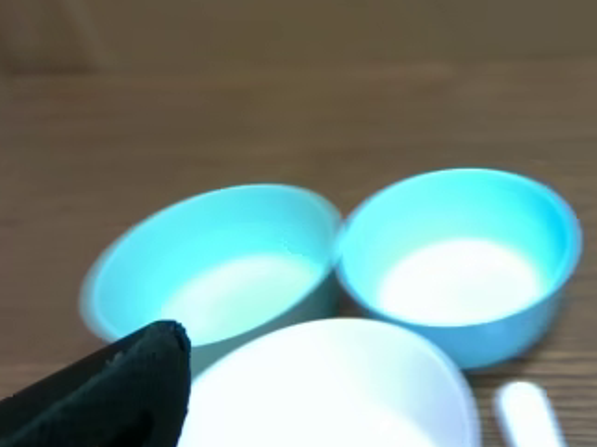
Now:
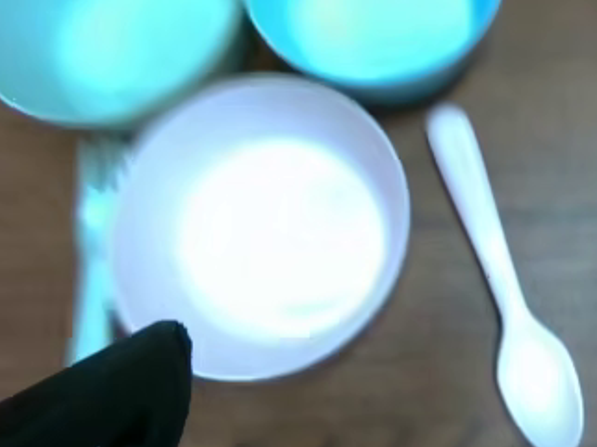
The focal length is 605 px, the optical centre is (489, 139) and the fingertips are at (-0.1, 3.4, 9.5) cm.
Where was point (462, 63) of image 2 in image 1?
[535, 338]
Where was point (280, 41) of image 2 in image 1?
[364, 293]
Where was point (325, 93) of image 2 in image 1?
[400, 330]
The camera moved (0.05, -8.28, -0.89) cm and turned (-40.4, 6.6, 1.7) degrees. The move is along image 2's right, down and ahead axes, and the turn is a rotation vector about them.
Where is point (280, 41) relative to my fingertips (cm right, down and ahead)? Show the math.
Same point in image 1: (364, 293)
Lens distortion: small
With the camera's turn undone = (364, 293) rotated by (40.4, -6.6, -1.7) degrees = (271, -155)
Parallax in y = -155 - 41 = -196 px
Pixels from centre = -155 - 139 = -294 px
Depth = (focal length × move down - pixels from centre × move ahead) / parallax = (605 × (-8.28) - (-294) × (-0.89)) / (-196) = (-5009.4 - 261.66) / (-196) = -5271.06 / (-196) = 26.9 cm
Right of the camera = (x - centre x) × depth / focal length = (280 - 489) × 26.9 / 605 = -9.3 cm
Down from the camera = (y - centre y) × depth / focal length = (41 - 139) × 26.9 / 605 = -4.4 cm
From the fingertips = (right, down, depth) - fingertips = (-9.3, -4.4, 26.9) - (-0.1, 3.4, 9.5) = (-9.2, -7.8, 17.4) cm
Between the fingers? no
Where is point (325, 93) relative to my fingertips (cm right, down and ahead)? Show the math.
Same point in image 1: (400, 330)
Lens distortion: small
With the camera's turn undone = (400, 330) rotated by (40.4, -6.6, -1.7) degrees = (319, -113)
Parallax in y = -113 - 93 = -206 px
Pixels from centre = -113 - 139 = -252 px
Depth = (focal length × move down - pixels from centre × move ahead) / parallax = (605 × (-8.28) - (-252) × (-0.89)) / (-206) = (-5009.4 - 224.28) / (-206) = -5233.68 / (-206) = 25.4 cm
Right of the camera = (x - centre x) × depth / focal length = (325 - 489) × 25.4 / 605 = -6.9 cm
Down from the camera = (y - centre y) × depth / focal length = (93 - 139) × 25.4 / 605 = -1.9 cm
From the fingertips = (right, down, depth) - fingertips = (-6.9, -1.9, 25.4) - (-0.1, 3.4, 9.5) = (-6.8, -5.3, 15.9) cm
Between the fingers? no
